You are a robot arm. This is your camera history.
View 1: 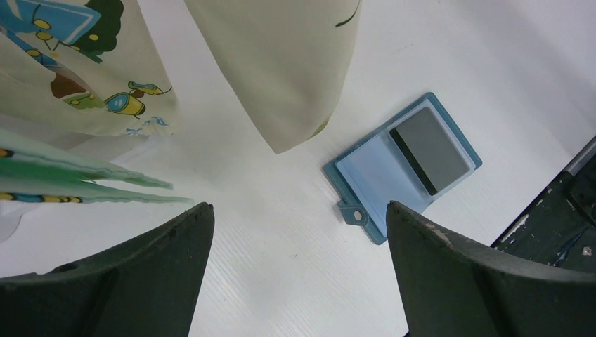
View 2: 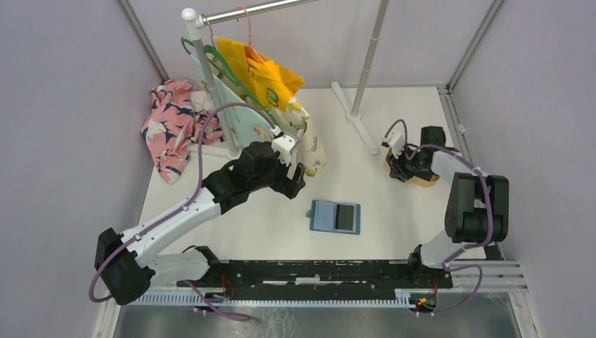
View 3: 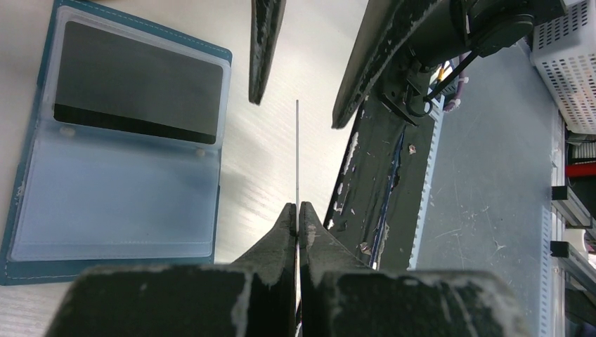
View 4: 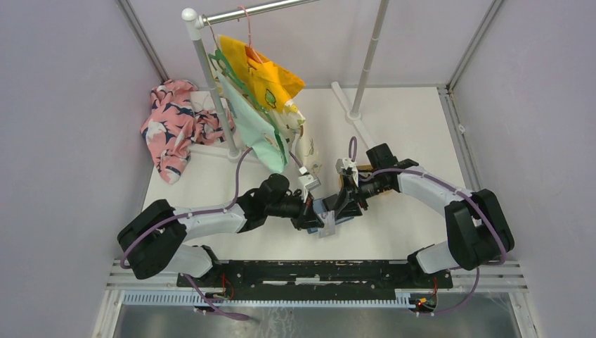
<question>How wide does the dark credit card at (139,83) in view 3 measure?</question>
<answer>5.5 centimeters or so.</answer>
